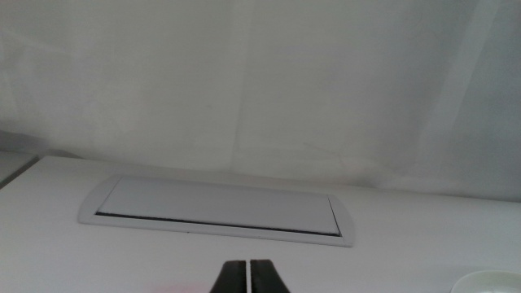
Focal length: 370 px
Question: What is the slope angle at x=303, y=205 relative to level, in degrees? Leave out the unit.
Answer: 1

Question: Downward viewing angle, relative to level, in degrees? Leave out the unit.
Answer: 23

